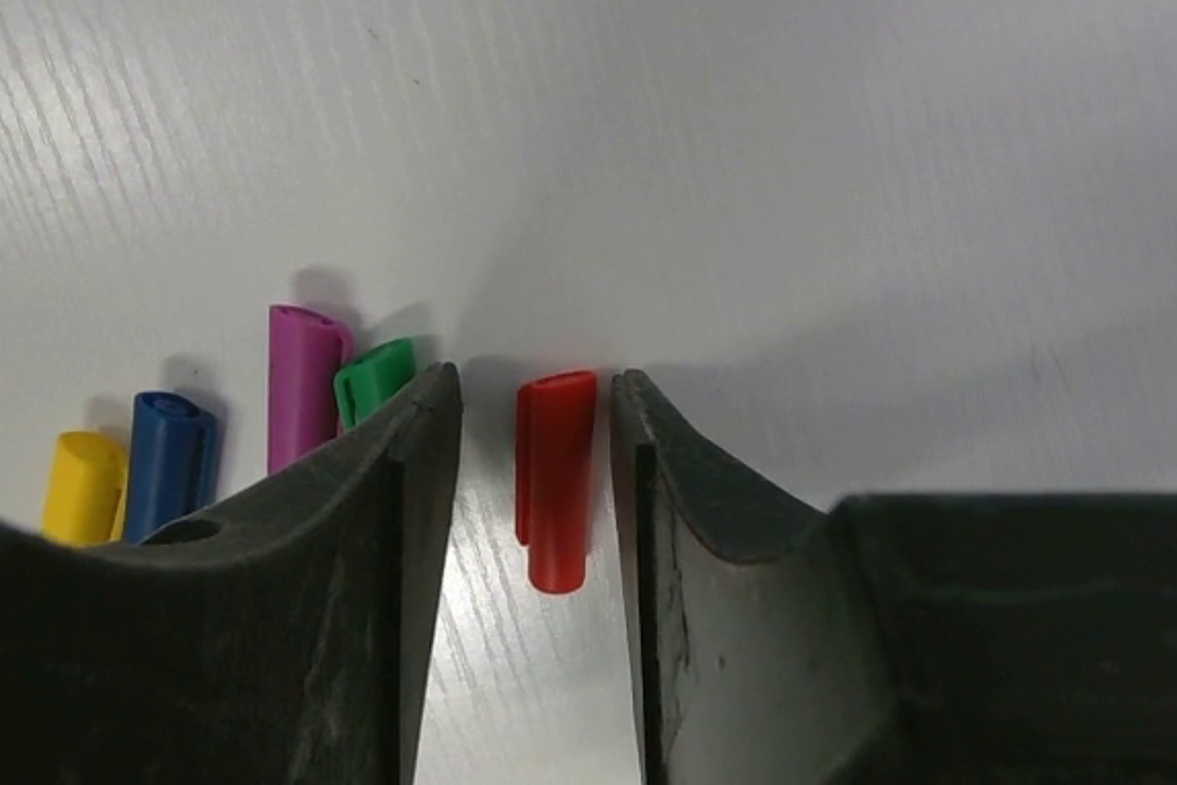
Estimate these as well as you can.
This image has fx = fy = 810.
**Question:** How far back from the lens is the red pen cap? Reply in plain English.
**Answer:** Maybe 14.8 cm.

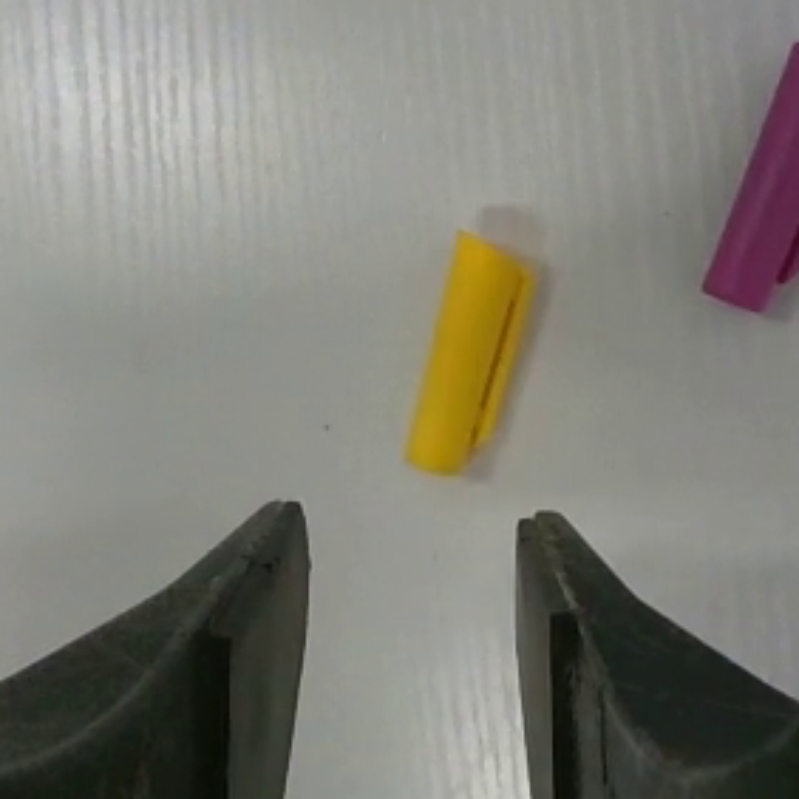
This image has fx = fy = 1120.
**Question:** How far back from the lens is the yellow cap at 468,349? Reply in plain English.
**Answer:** Maybe 19.3 cm.

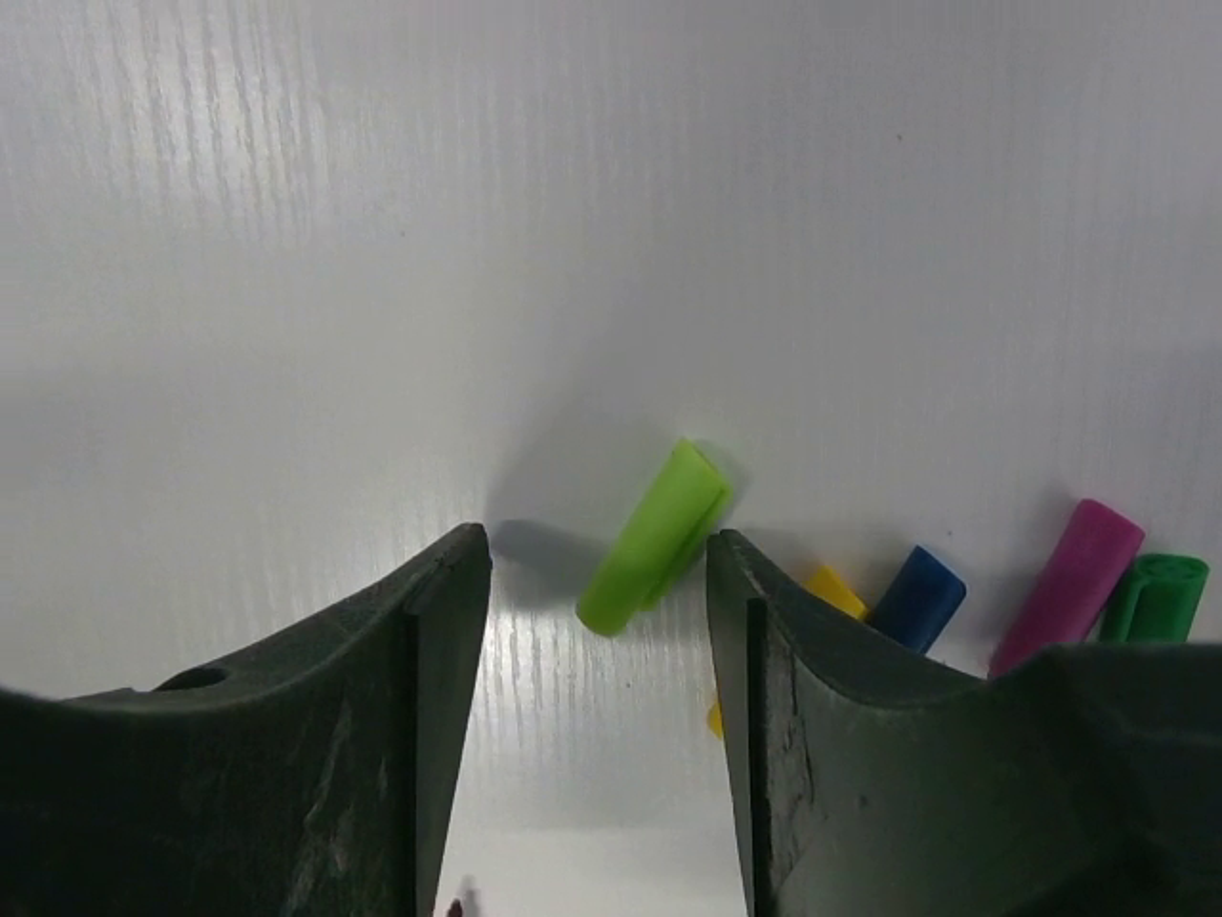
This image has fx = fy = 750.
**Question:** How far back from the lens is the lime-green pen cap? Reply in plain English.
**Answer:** Maybe 14.5 cm.

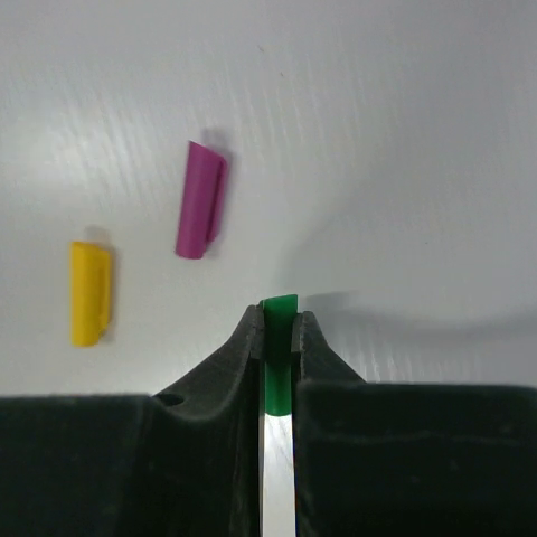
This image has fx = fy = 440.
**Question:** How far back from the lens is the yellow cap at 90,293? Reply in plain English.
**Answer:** Maybe 17.2 cm.

